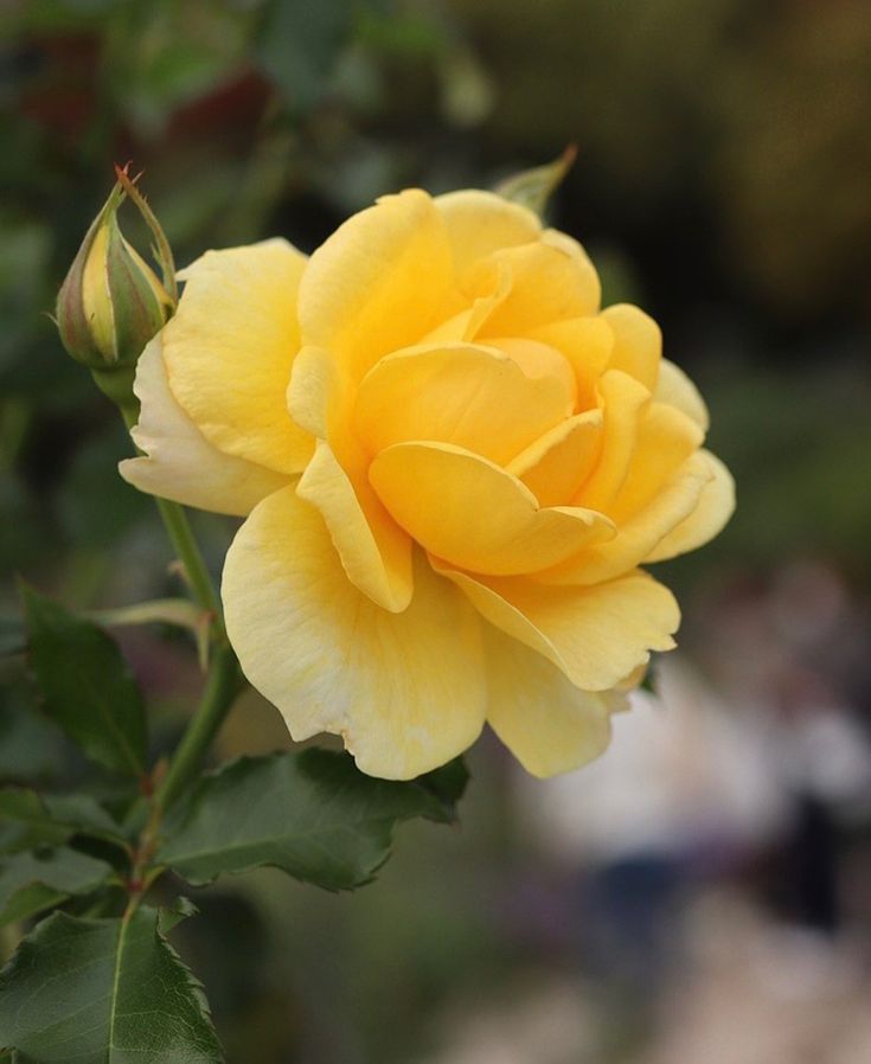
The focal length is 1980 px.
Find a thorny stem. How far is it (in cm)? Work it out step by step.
Position in the image: (213, 687)
Opposite edges: (132, 901), (135, 410)
Size in pixels = sqrt((135 - 132)^2 + (901 - 410)^2) = 491 px
Physical size: about 8.3 cm
Distance = focal length * physical size / size in pixels = 1980 * 8.3 / 491 = 33.5 cm
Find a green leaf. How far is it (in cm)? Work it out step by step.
Position in the image: (300, 818)
Opposite edges: (167, 834), (459, 794)
Size in pixels = sqrt((459 - 167)^2 + (834 - 794)^2) = 295 px
Physical size: about 4.8 cm
Distance = focal length * physical size / size in pixels = 1980 * 4.8 / 295 = 32.2 cm
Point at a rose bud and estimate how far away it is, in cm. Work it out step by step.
Position in the image: (115, 296)
Opposite edges: (106, 391), (125, 173)
Size in pixels = sqrt((125 - 106)^2 + (391 - 173)^2) = 219 px
Physical size: about 3.4 cm
Distance = focal length * physical size / size in pixels = 1980 * 3.4 / 219 = 30.7 cm
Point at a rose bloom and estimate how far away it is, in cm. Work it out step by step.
Position in the image: (434, 479)
Opposite edges: (254, 247), (609, 716)
Size in pixels = sqrt((609 - 254)^2 + (716 - 247)^2) = 588 px
Physical size: about 9.2 cm
Distance = focal length * physical size / size in pixels = 1980 * 9.2 / 588 = 31.0 cm
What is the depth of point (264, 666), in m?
0.290
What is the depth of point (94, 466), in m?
0.484
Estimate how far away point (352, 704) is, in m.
0.297
